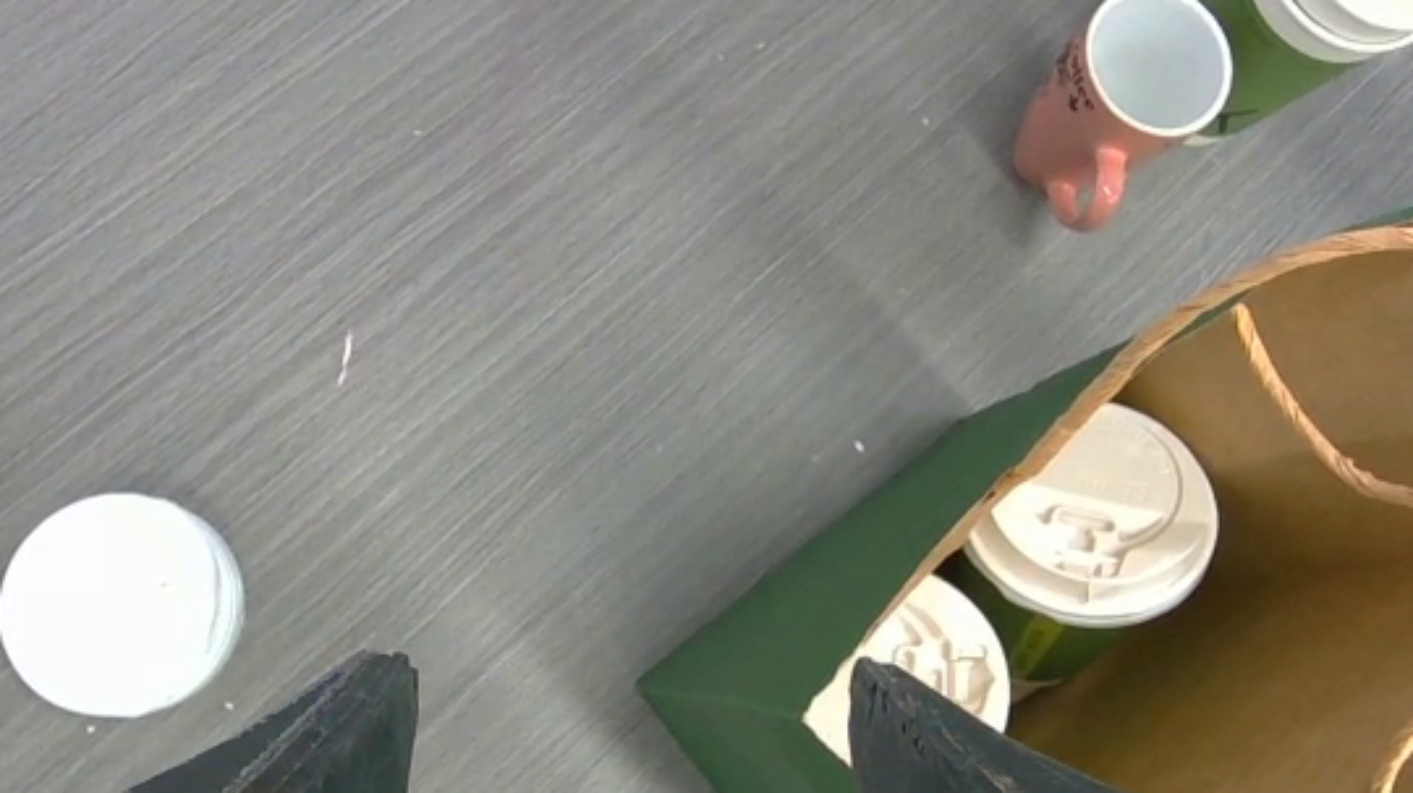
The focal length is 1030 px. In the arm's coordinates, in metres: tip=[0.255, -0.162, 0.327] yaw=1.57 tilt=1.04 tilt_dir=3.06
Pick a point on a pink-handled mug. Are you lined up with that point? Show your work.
Pink-handled mug: at (1139, 82)
Spot straight below the gripper: (544, 693)
Offset right in the picture ≈ 0.256 m
Offset up in the picture ≈ 0.266 m
Picture right, in the arm's axes = (cos(yaw), sin(yaw)) = (cos(1.57), sin(1.57)) = (0.001, 1.000)
Picture up, in the arm's axes = (-sin(yaw), cos(yaw)) = (-1.000, 0.001)
Move = offset right × picture right + offset up × picture up = 0.256 × (0.001, 1.000) + 0.266 × (-1.000, 0.001) = (-0.266, 0.256) m
New position = tip + move = (0.255, -0.162) + (-0.266, 0.256) = (-0.011, 0.094) m
Distance to move = √((-0.266)² + 0.256²) = 0.369 m
Lined up (within 0.02 m)? 0.369 ≥ 0.02, so no
